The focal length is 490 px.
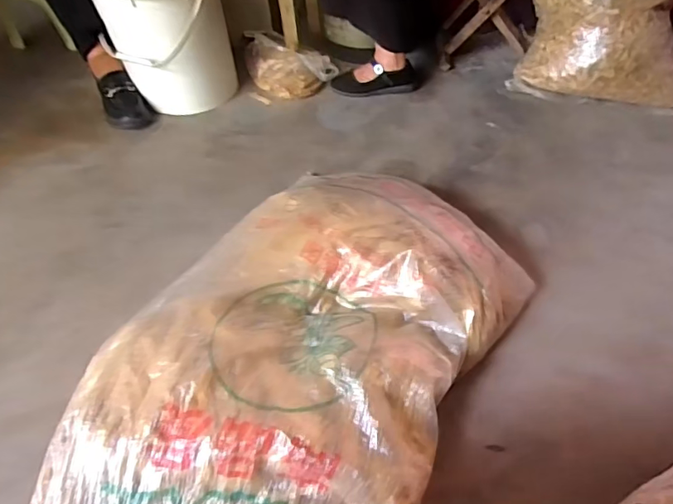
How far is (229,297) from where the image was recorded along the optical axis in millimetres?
807

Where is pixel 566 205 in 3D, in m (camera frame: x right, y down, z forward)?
(0.539, -0.109, 1.086)

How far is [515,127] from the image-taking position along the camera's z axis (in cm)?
123.5

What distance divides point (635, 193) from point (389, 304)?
28.91 inches

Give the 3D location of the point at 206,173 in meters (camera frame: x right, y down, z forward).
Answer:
(-0.296, -0.185, 1.243)

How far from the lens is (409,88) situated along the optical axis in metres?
1.423

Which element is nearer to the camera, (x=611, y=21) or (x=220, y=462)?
(x=220, y=462)

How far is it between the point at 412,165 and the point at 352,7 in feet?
1.509

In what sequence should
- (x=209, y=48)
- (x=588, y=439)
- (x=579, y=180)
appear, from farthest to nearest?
1. (x=209, y=48)
2. (x=579, y=180)
3. (x=588, y=439)

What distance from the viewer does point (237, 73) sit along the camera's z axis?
150.0cm

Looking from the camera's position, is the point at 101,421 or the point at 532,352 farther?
the point at 532,352

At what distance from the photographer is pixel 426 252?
79.7cm

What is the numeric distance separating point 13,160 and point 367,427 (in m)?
1.179

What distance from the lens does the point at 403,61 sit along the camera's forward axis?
1.363 m

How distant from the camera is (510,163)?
116.3cm

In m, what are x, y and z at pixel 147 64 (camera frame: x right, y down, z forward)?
(-0.451, -0.460, 1.324)

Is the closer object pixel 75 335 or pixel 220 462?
pixel 220 462

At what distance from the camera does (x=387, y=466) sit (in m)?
0.629

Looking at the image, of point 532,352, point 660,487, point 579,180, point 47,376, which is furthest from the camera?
point 579,180

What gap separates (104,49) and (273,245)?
841 mm

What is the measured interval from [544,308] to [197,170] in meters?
0.852

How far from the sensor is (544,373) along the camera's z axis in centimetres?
78.7

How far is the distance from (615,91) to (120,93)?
1.313 meters
